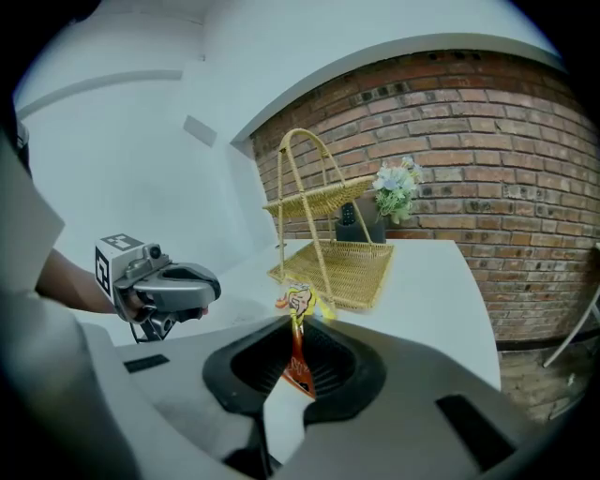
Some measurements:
Prompt: Find a tall handle and give the pixel.
Response: (302, 132)

